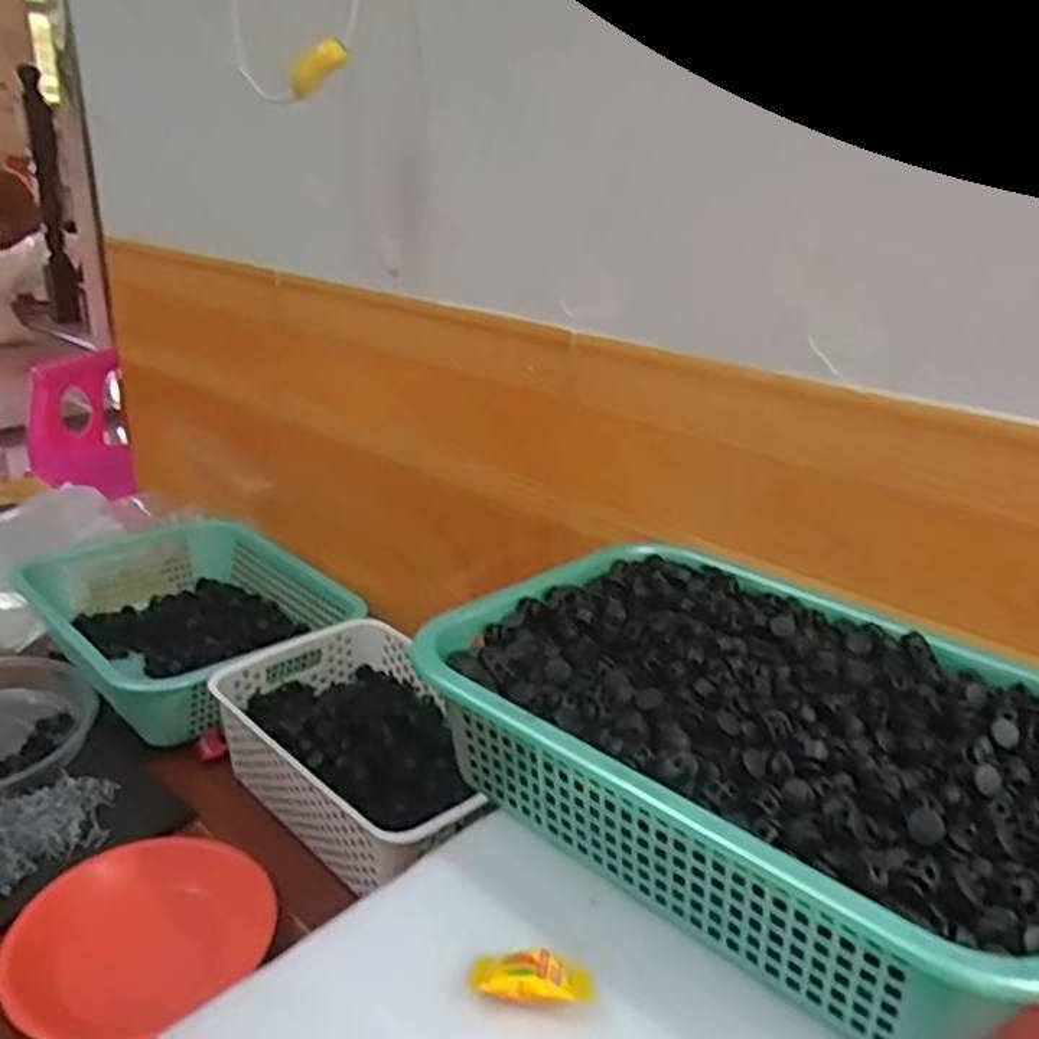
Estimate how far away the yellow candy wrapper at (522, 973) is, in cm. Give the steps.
Opposite edges: (466, 980), (591, 978)
Actual size ≈ 6.1 cm
Size in the image = √((591 - 466)² + (980 - 978)²) = 125 px
Focal length ≈ 870 px
Depth = focal length × actual size / size in the image = 870 × 6.1 / 125 = 42.5 cm
